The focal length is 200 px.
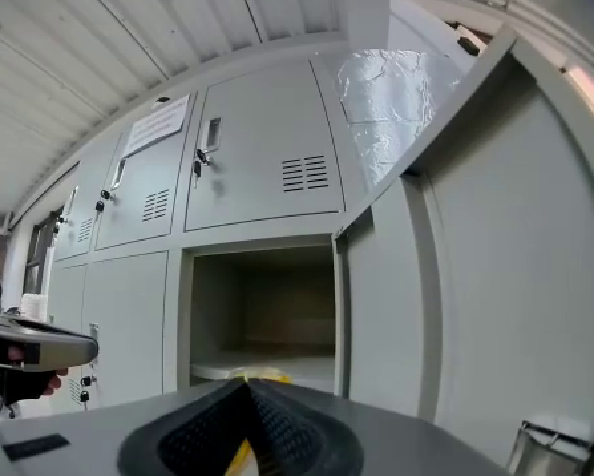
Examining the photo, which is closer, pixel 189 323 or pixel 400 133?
pixel 189 323

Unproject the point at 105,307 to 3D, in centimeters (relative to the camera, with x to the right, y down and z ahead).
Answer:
(-38.3, 13.0, 27.3)

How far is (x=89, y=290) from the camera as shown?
0.291m

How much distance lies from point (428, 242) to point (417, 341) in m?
0.061

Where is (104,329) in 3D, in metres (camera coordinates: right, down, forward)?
(-0.382, 0.173, 0.258)

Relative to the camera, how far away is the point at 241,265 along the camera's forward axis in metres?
0.555

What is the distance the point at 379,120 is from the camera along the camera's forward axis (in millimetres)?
391

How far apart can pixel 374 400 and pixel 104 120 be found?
236.8 centimetres

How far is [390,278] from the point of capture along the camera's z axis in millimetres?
150

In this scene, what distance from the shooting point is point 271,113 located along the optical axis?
364 millimetres

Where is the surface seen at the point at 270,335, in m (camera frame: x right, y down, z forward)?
(-0.077, 0.314, 0.594)

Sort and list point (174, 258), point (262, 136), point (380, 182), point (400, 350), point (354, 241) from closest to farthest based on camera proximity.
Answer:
1. point (400, 350)
2. point (380, 182)
3. point (354, 241)
4. point (174, 258)
5. point (262, 136)

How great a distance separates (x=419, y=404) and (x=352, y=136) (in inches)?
13.77

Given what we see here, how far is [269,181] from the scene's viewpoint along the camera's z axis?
313 millimetres

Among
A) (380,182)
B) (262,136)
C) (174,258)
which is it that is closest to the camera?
(380,182)

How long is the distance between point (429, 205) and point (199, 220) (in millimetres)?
304

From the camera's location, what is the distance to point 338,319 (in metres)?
0.239

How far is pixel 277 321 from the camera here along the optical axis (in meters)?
0.608

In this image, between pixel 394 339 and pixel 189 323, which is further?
pixel 189 323

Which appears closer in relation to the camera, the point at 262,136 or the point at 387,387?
the point at 387,387

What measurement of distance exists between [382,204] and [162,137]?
1.616 feet

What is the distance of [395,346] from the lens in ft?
0.432

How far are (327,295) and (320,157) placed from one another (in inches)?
17.13
